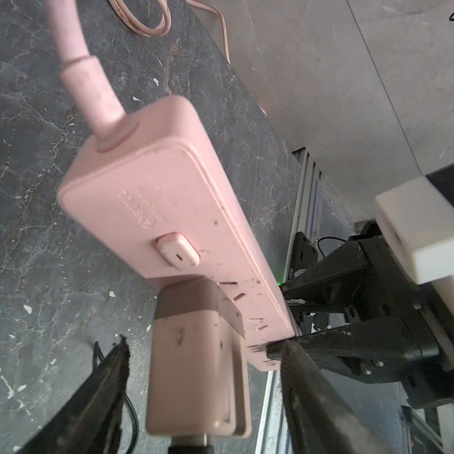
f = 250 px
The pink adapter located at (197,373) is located 2.1 cm from the end effector's fingertips.
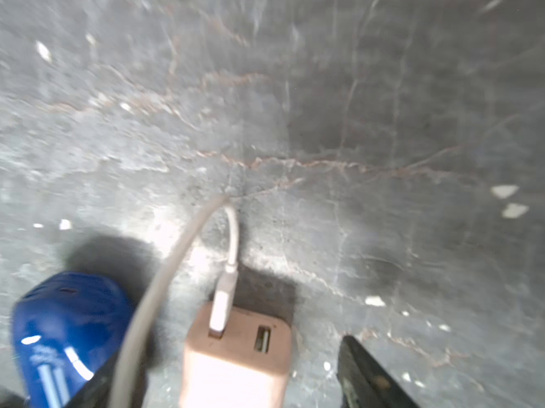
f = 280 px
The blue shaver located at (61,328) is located 7.3 cm from the end effector's fingertips.
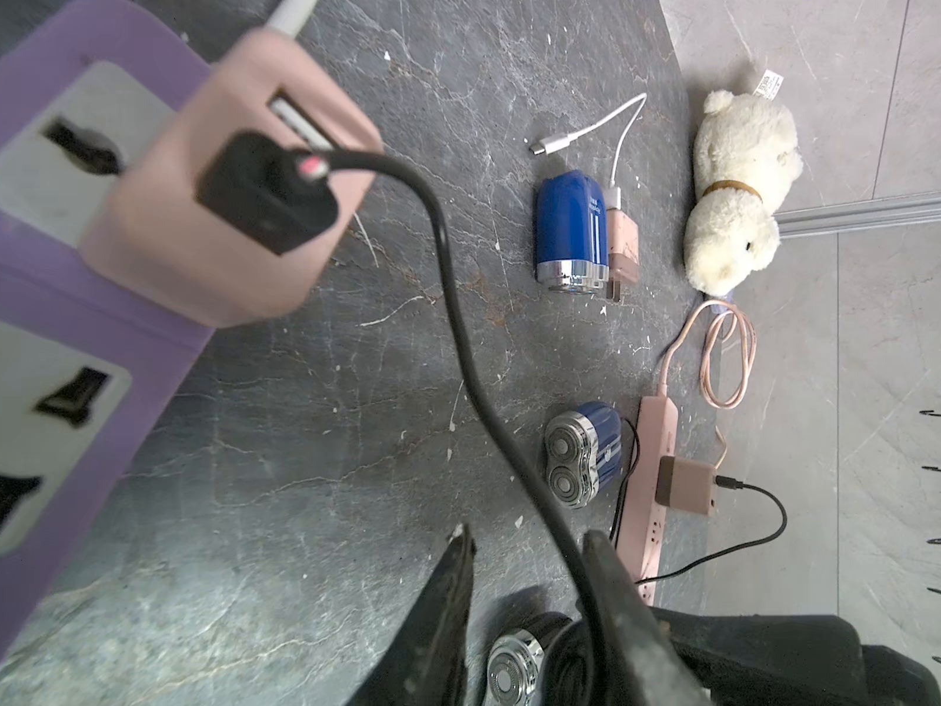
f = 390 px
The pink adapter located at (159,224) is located 9.1 cm from the end effector's fingertips.
